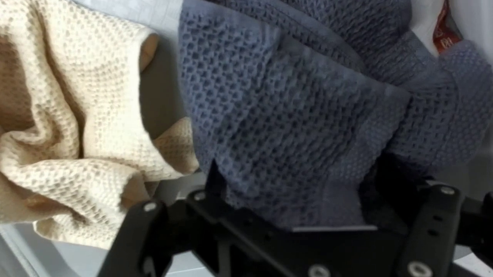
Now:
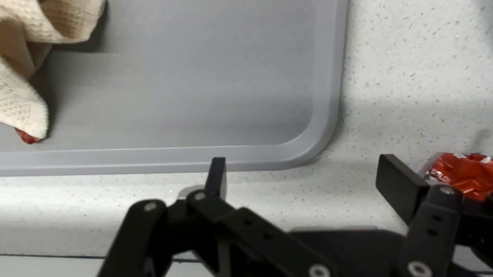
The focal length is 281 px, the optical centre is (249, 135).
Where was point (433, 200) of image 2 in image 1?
on the gripper
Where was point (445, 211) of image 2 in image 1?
on the gripper
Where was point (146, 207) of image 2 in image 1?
on the gripper
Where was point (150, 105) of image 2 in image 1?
hidden
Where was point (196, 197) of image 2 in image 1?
on the gripper
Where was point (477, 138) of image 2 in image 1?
out of view
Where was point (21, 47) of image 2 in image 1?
[140, 190]
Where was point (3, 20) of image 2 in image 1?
[128, 178]
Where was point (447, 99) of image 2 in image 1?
out of view
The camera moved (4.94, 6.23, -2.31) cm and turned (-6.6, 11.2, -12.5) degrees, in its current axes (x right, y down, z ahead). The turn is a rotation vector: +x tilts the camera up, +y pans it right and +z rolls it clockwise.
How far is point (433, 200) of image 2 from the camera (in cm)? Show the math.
Match in image 1: it moves with the camera, so can't triangulate
Depth ≈ 10.3 cm
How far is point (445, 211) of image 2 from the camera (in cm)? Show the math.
Match in image 1: it moves with the camera, so can't triangulate
Depth ≈ 9.4 cm
